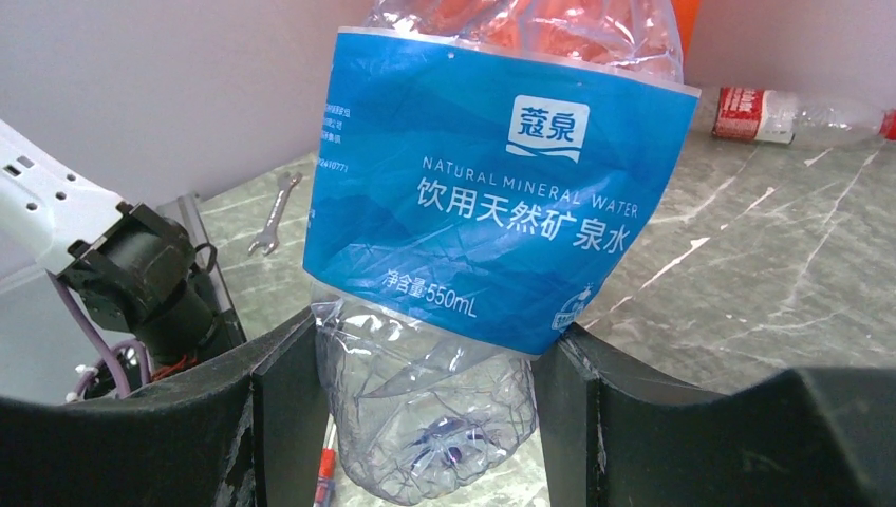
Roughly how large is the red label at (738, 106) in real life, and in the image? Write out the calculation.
Physical span ≈ 6.0 cm
Edges: (735, 138), (741, 88)
Span in pixels = √((741 − 735)² + (138 − 88)²) = 50 px
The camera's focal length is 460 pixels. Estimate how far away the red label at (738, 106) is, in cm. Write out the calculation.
Depth = focal length × physical span ÷ span in pixels = 460 × 6.0 ÷ 50 = 55.2 cm
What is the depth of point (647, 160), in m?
0.096
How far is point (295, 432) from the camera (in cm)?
10.3
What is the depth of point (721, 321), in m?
0.389
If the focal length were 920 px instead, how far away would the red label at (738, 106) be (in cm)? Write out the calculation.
Depth = focal length × physical span ÷ span in pixels = 920 × 6.0 ÷ 50 = 110.4 cm
